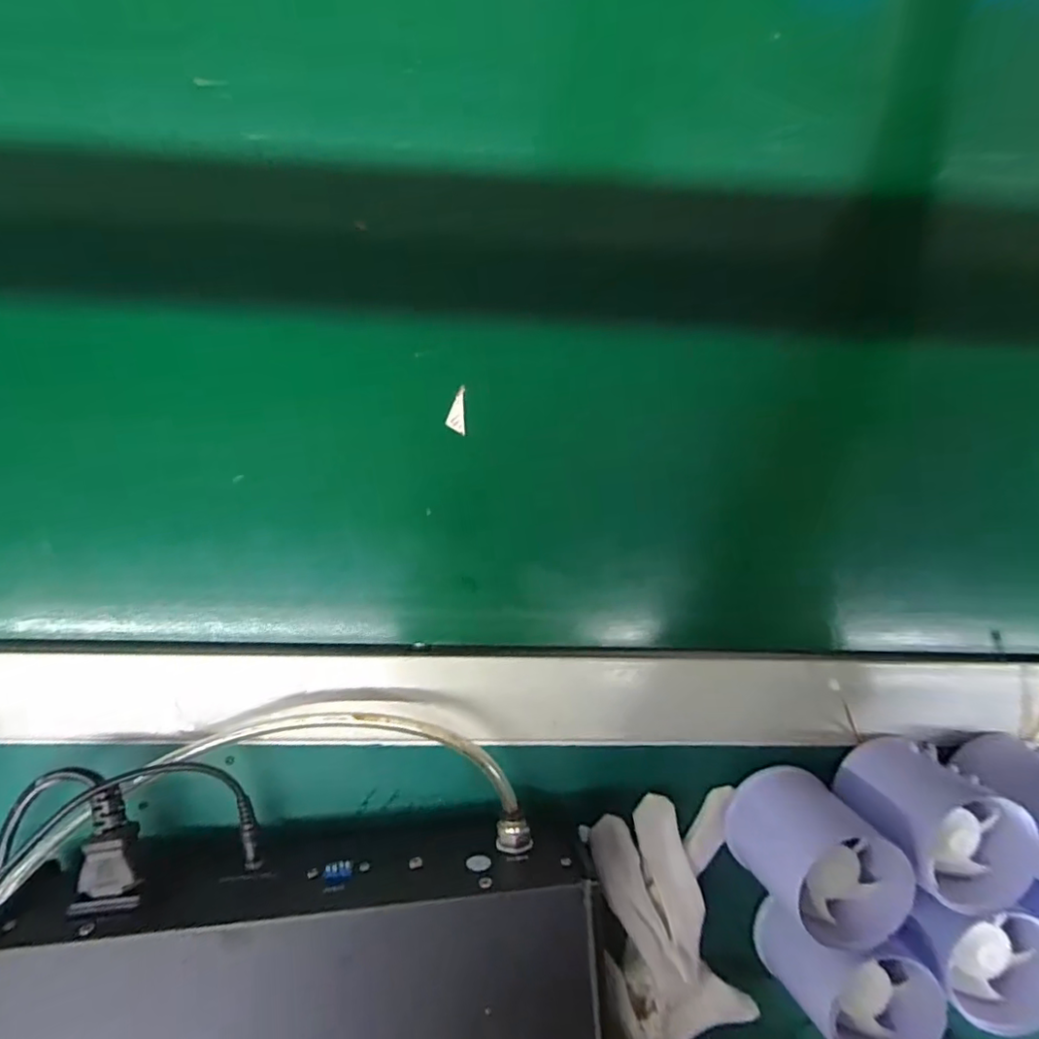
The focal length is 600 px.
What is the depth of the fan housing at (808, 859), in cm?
26.9
